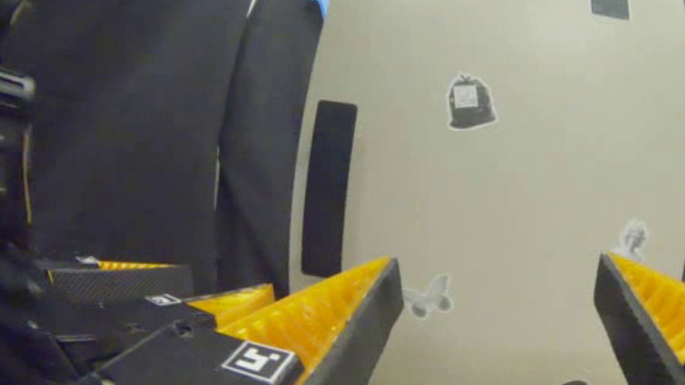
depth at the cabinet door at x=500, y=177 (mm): 266
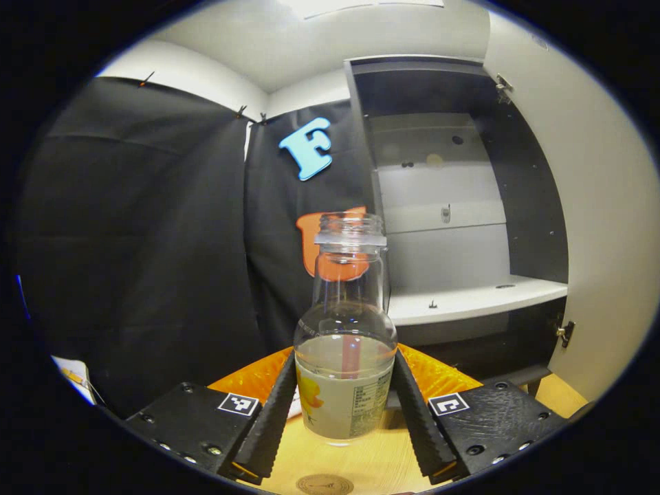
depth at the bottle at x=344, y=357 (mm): 94
